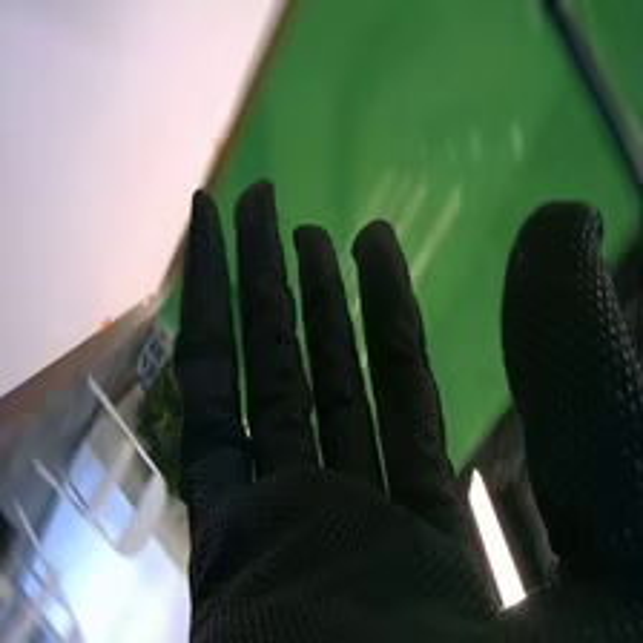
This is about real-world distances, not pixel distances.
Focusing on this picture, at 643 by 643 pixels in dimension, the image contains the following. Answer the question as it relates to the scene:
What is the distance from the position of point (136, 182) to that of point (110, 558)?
2962 millimetres

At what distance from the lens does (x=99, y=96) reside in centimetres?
21.2

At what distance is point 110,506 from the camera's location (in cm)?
249.8

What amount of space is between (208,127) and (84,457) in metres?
2.74

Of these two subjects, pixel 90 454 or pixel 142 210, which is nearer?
pixel 142 210

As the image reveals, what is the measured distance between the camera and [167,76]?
286 millimetres

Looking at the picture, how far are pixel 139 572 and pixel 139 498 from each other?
36.1cm

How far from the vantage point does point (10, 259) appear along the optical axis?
0.664 ft

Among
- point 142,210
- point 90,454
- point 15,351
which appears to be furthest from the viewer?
point 90,454

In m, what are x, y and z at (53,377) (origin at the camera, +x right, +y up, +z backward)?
(-0.271, -0.033, -0.321)

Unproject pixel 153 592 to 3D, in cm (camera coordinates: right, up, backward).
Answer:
(-139.1, -125.3, -261.8)

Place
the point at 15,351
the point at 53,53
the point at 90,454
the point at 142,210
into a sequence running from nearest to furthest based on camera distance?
the point at 53,53, the point at 15,351, the point at 142,210, the point at 90,454

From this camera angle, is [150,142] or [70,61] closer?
[70,61]

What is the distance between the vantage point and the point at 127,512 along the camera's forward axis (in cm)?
251.4

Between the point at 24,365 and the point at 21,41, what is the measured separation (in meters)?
0.18

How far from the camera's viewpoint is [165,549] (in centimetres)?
259.2

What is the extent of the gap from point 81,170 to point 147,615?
307.8 centimetres

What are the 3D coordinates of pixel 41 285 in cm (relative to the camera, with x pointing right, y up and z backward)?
(-21.1, 1.4, -23.9)

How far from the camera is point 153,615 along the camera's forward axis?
103.85 inches

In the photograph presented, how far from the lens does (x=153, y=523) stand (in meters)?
2.56

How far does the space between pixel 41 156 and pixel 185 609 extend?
2.99 metres

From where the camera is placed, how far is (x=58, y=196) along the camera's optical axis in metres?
0.22
